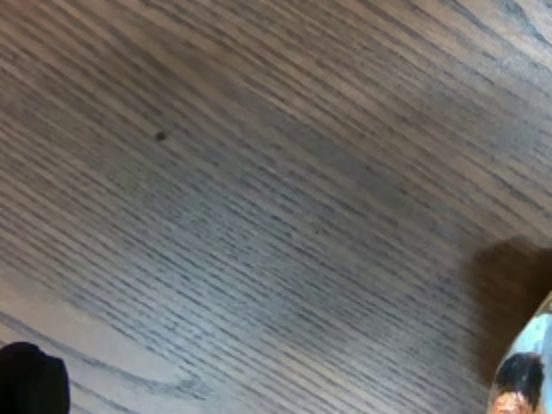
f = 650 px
So how far away from us is the spot at 283,407 in this picture?
Answer:
0.219 m
What's the camera depth reading for the spot at 73,275?
Answer:
0.219 m
What's the depth to the spot at 203,141?
Answer:
0.196 m
how far is the spot at 129,177 from the spot at 73,275 in real life
Answer:
0.039 m
